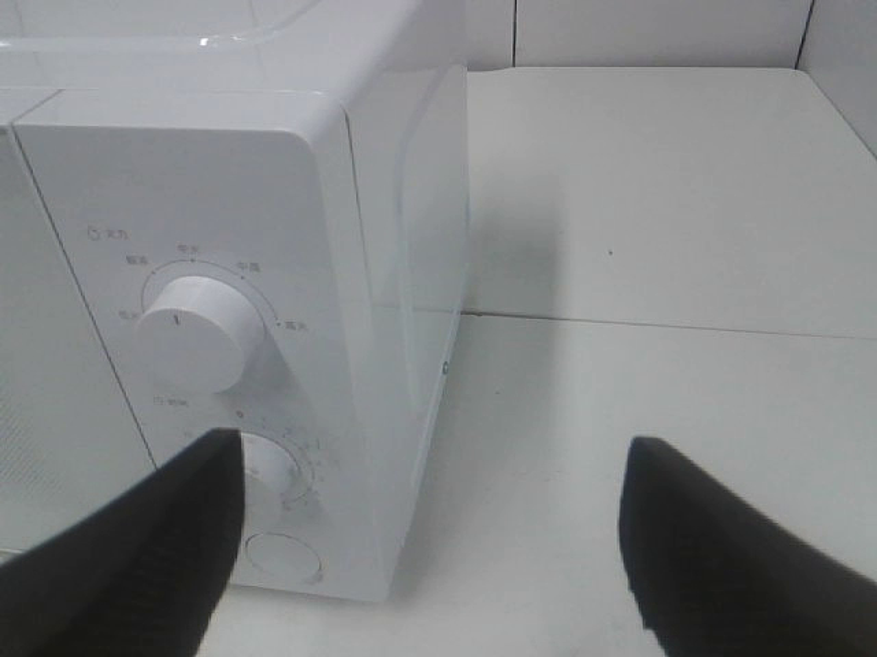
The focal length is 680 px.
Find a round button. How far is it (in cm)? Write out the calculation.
Position in the image: (199, 334)
Edge pixels: (170, 381), (228, 284)
Size in the image = sqrt((228 - 170)^2 + (381 - 284)^2) = 113 px
Actual size: about 4.0 cm
Distance from the camera = focal length * actual size / size in the image = 680 * 4.0 / 113 = 24.1 cm
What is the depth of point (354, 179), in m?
0.234
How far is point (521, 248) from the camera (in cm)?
60.4
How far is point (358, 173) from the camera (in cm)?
23.7
